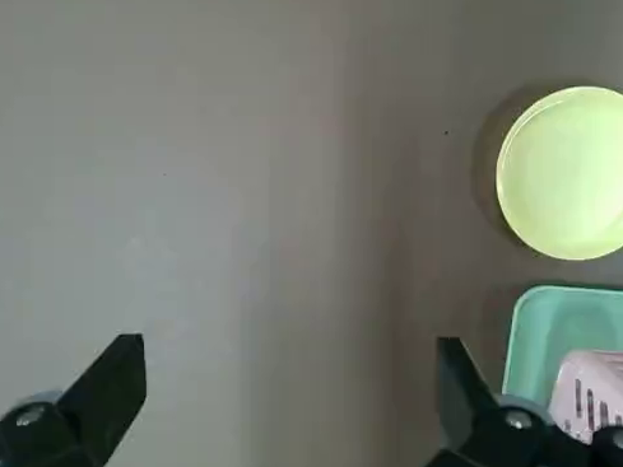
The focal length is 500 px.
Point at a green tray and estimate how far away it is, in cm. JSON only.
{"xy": [556, 320], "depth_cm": 55.1}
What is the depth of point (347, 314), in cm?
54.3
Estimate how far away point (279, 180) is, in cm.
52.4
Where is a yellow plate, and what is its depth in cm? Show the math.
Position in the image: (581, 158)
Edges: (580, 87), (580, 258)
Apparent size = 258 − 87 = 171 px
Real size ≈ 18.4 cm
Distance from the camera = focal length × real size / apparent size = 500 × 18.4 / 171 = 53.8 cm
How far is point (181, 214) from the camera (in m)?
0.523
